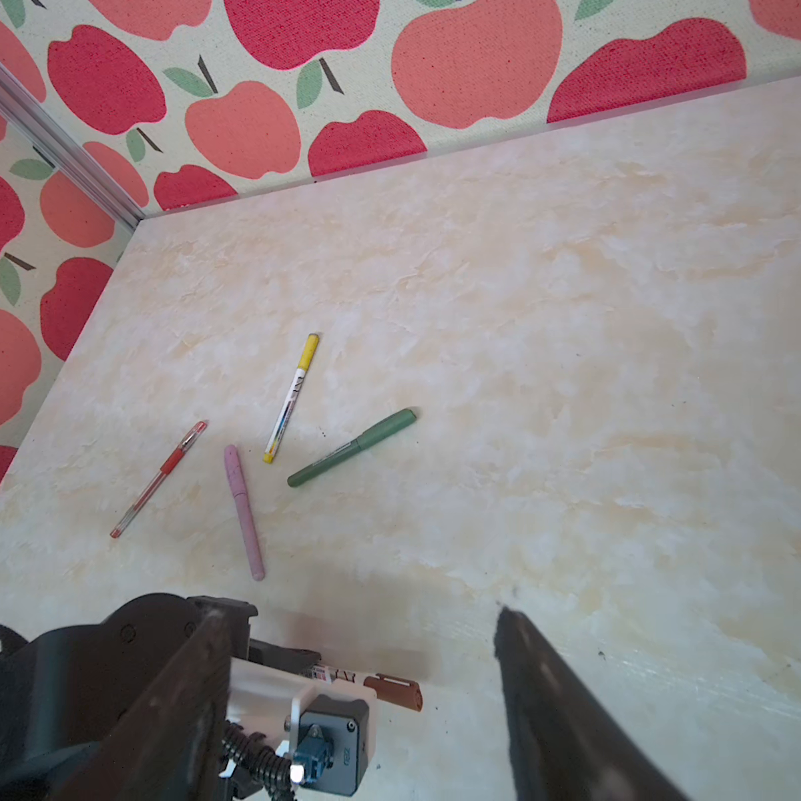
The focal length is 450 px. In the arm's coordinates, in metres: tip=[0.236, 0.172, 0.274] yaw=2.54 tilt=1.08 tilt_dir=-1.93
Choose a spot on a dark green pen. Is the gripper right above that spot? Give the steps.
Dark green pen: at (402, 418)
Spot straight below the gripper: (522, 666)
Offset right in the image ≈ -0.067 m
Offset up in the image ≈ 0.183 m
Image right, in the arm's axes = (cos(yaw), sin(yaw)) = (cos(2.54), sin(2.54)) = (-0.824, 0.566)
Image up, in the arm's axes = (-sin(yaw), cos(yaw)) = (-0.566, -0.824)
Move = offset right × image right + offset up × image up = -0.067 × (-0.824, 0.566) + 0.183 × (-0.566, -0.824) = (-0.048, -0.189) m
New position = tip + move = (0.236, 0.172) + (-0.048, -0.189) = (0.188, -0.017) m
Length of the move = √((-0.048)² + (-0.189)²) = 0.195 m
Lined up (within 0.02 m)? 0.195 ≥ 0.02, so no
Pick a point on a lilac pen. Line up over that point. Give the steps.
Lilac pen: at (229, 454)
Spot straight below the gripper: (522, 666)
Offset right in the image ≈ -0.260 m
Offset up in the image ≈ 0.185 m
Image right, in the arm's axes = (cos(yaw), sin(yaw)) = (cos(2.54), sin(2.54)) = (-0.824, 0.566)
Image up, in the arm's axes = (-sin(yaw), cos(yaw)) = (-0.566, -0.824)
Move = offset right × image right + offset up × image up = -0.260 × (-0.824, 0.566) + 0.185 × (-0.566, -0.824) = (0.110, -0.300) m
New position = tip + move = (0.236, 0.172) + (0.110, -0.300) = (0.346, -0.128) m
Length of the move = √(0.110² + (-0.300)²) = 0.320 m
Lined up already (within 0.02 m)? 0.320 ≥ 0.02, so no
